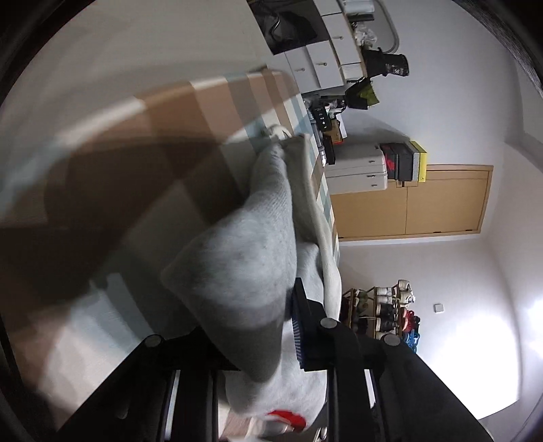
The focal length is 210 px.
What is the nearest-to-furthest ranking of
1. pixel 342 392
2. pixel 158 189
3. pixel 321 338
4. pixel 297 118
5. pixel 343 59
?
pixel 342 392, pixel 321 338, pixel 158 189, pixel 297 118, pixel 343 59

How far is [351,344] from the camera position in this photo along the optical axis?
66 mm

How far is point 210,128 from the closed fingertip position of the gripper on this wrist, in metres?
0.150

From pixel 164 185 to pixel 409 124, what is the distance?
6.669ft

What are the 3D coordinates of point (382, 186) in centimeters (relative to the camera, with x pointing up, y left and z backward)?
(34.9, -88.2, -144.3)

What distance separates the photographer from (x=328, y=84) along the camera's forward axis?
1108mm

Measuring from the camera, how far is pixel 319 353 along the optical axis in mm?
69

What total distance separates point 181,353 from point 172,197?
4.32 inches

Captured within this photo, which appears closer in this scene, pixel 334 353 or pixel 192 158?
pixel 334 353

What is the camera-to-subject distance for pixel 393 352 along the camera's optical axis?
0.187 ft

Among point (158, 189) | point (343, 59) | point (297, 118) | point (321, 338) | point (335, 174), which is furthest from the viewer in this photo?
point (335, 174)

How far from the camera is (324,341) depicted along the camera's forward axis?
0.243ft

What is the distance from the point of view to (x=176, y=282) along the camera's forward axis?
0.266ft

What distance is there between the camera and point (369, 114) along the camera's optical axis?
1477 millimetres

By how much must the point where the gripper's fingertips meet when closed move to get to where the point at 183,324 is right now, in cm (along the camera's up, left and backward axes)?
(-3.6, 6.6, -0.8)

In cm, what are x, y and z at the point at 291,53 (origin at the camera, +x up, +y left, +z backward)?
(119.1, -14.2, -102.4)

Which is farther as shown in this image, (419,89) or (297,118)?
(419,89)

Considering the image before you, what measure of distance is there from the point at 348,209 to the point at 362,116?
1.026m

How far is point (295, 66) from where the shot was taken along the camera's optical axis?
3.568 ft

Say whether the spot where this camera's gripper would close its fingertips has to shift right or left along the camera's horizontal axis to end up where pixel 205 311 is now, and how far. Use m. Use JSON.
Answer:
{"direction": "left", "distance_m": 0.025}

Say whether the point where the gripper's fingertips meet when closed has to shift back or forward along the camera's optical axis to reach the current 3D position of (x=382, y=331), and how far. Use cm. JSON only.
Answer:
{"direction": "forward", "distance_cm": 97.2}

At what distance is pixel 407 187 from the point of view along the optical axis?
176.5 centimetres

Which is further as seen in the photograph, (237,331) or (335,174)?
(335,174)

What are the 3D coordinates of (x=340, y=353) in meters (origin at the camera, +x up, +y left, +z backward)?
(-0.043, -0.025, -0.061)

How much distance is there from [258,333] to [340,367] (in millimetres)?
41

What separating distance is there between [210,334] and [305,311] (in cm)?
4.5

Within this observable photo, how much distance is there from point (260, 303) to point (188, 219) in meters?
0.096
